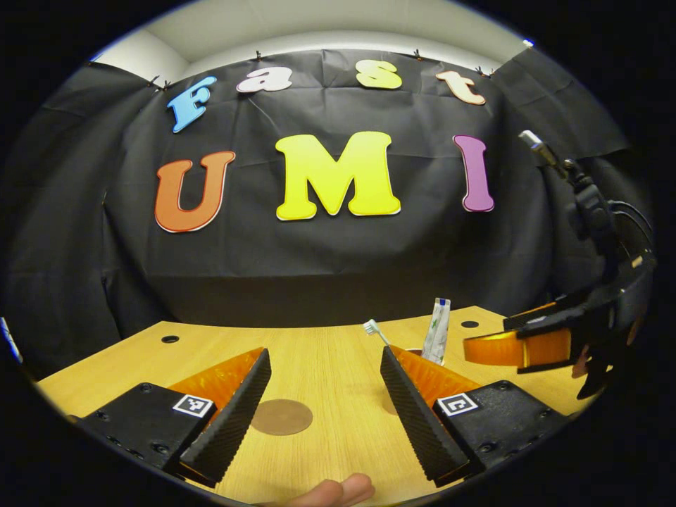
the point at 384,200 depth: 60.3 centimetres
the point at 314,316 camera range: 58.9 centimetres
direct distance the point at 401,258–the point at 314,316: 29.9 centimetres
depth of the point at 152,157: 51.3 centimetres
distance from camera to the point at 255,168: 57.9 centimetres
camera depth of the point at 198,142: 55.8 centimetres
depth of the point at 306,162: 58.6 centimetres
